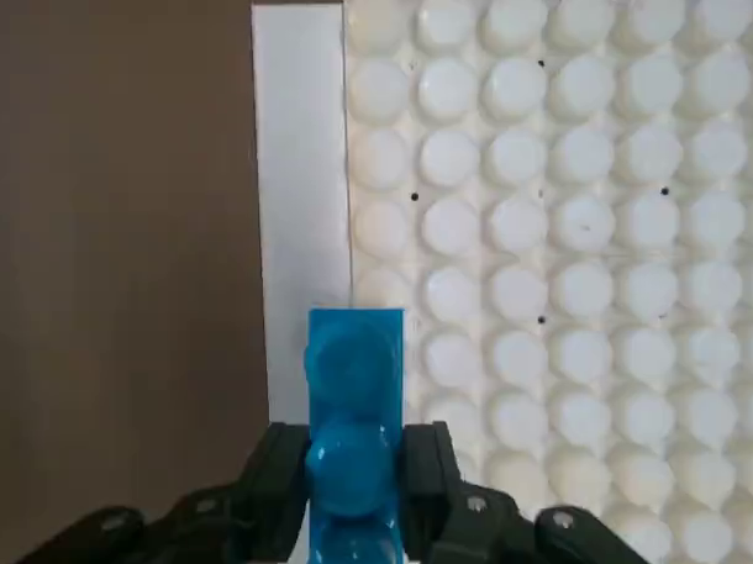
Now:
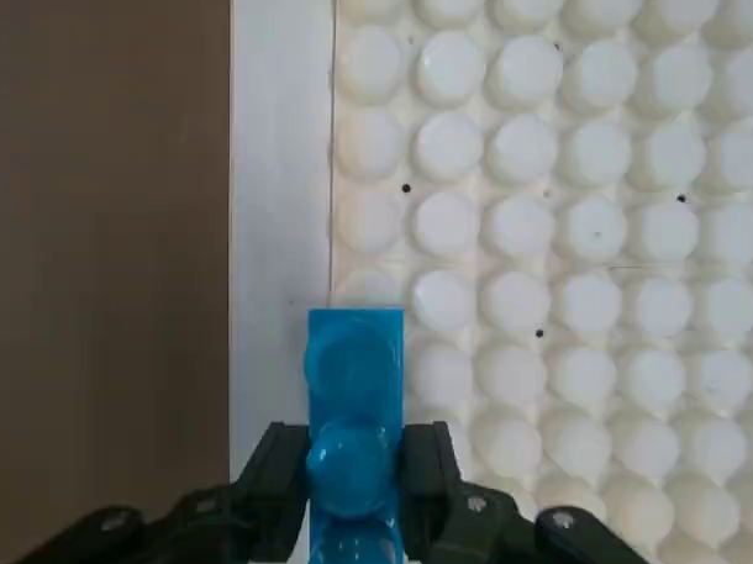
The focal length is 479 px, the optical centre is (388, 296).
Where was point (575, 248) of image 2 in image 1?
[568, 241]
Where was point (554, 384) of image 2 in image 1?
[557, 364]
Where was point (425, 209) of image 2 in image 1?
[432, 213]
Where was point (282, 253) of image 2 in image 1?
[307, 260]
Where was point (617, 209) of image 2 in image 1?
[604, 204]
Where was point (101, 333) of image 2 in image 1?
[153, 339]
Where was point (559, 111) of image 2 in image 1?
[547, 120]
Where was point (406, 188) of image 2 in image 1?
[415, 196]
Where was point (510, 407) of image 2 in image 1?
[517, 387]
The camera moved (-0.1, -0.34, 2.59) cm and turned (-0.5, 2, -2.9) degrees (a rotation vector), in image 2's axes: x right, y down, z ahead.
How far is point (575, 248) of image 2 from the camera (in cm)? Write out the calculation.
In image 1: (568, 241)
Lens distortion: small
With the camera's turn undone = (568, 241) rotated by (0.5, -2, 2.9) degrees = (552, 246)
Shift in x = 552 − 575 = -23 px
Pixels from centre = 552 − 388 = 164 px
Depth = (focal length × move right − pixels from centre × move ahead) / shift = (479 × (-0.1) − 164 × 2.59) / (-23) = (-47.9 − 424.76) / (-23) = -472.66 / (-23) = 20.6 cm
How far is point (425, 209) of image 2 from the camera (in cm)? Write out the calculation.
In image 1: (432, 213)
Lens distortion: small
With the camera's turn undone = (432, 213) rotated by (0.5, -2, 2.9) degrees = (419, 211)
Shift in x = 419 − 425 = -6 px, too small to triangulate
Depth ≈ 19.1 cm
